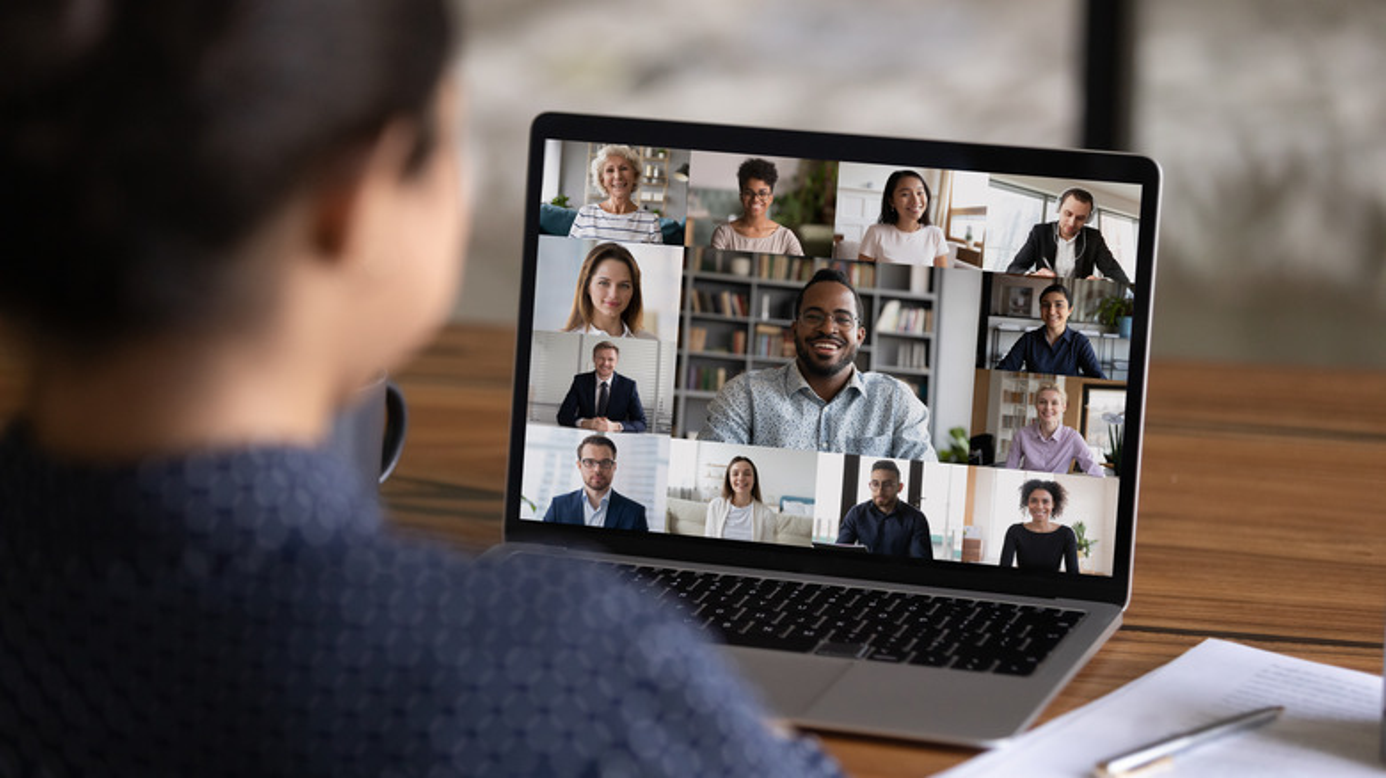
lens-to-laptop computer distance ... 107 centimeters
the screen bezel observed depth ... 108 centimeters
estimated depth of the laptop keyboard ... 100 centimeters
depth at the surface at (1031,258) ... 106 centimeters
